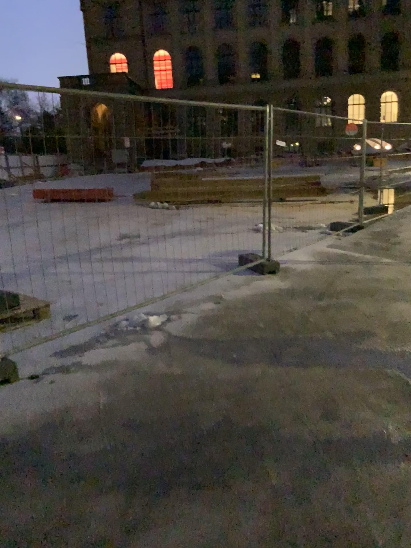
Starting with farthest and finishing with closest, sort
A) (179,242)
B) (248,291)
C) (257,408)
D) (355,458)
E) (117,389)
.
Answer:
(248,291) > (179,242) > (117,389) > (257,408) > (355,458)

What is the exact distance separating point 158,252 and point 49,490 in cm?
247

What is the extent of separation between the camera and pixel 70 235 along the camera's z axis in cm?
354

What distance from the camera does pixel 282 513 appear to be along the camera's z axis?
6.24 ft

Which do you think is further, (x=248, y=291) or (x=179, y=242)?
(x=248, y=291)

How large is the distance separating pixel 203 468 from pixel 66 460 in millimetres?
692

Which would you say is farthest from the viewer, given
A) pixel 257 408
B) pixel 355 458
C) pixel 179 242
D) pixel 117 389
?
pixel 179 242

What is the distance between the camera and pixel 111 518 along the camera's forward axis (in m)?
1.91

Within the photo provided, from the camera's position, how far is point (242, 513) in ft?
6.28

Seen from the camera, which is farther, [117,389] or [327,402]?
[117,389]

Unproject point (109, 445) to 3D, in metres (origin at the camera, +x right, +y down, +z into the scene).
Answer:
(-0.50, 0.93, 2.39)

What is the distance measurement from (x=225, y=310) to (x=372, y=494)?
243 cm

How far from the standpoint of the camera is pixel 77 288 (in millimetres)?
3641

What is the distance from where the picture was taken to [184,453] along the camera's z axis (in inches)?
91.0

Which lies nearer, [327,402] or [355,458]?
[355,458]

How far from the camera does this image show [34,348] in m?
3.47

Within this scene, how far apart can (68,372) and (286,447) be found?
164cm

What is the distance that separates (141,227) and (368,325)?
2.14 meters

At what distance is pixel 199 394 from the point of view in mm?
2875

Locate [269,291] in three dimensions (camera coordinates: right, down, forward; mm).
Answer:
(680, 242, 4750)

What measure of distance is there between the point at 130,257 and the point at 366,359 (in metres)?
2.09

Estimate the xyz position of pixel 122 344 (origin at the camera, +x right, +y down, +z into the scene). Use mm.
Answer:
(-659, 612, 3633)

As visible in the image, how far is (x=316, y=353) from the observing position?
134 inches
